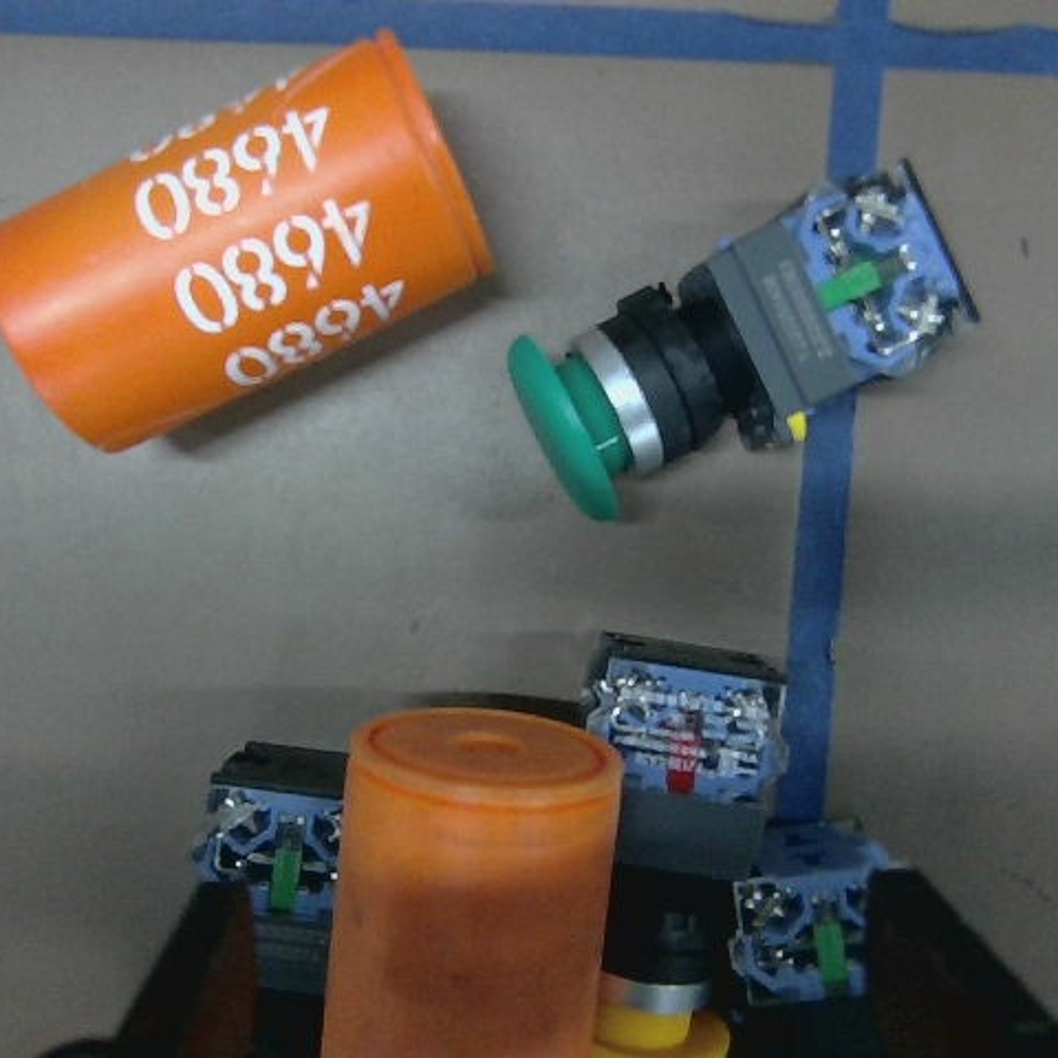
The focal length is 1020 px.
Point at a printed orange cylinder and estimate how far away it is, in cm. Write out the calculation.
Pixel: (300, 219)
Edge pixels: (18, 359), (446, 145)
Span in the image = √((446 - 18)² + (359 - 145)²) = 479 px
Real span ≈ 7.9 cm
Depth = focal length × real span / span in the image = 1020 × 7.9 / 479 = 16.8 cm
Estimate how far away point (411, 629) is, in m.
0.217
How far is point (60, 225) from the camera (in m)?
0.171
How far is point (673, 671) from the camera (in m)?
0.188
